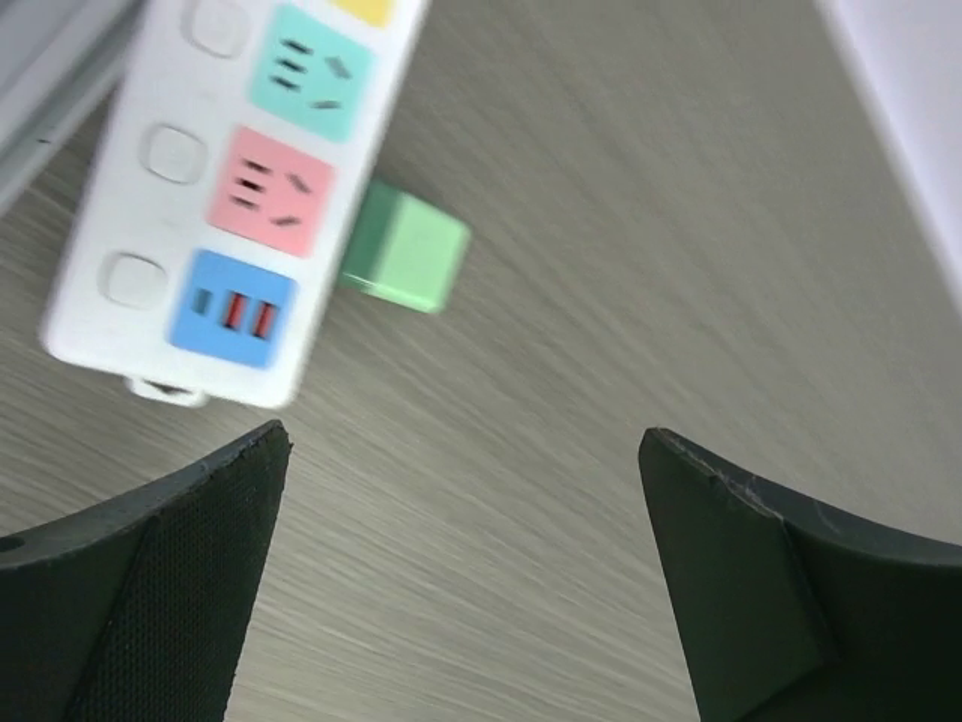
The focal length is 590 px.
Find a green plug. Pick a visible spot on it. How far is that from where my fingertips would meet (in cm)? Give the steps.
Where the fingertips would meet: at (469, 436), depth ≈ 14.9 cm
Green plug: at (406, 248), depth ≈ 22.7 cm
Ahead = object depth - fingertip depth = 22.7 - 14.9 = 7.8 cm
Right of the fingertips ≈ -2.6 cm
Down from the fingertips ≈ -6.2 cm
Total distance = √(ahead² + right² + down²) = √(7.8² + (-2.6)² + (-6.2)²) = 10.3 cm
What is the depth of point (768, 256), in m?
0.356
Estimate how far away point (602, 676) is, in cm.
36.7
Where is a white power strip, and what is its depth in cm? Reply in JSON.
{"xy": [248, 121], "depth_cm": 19.0}
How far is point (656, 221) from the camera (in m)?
0.313
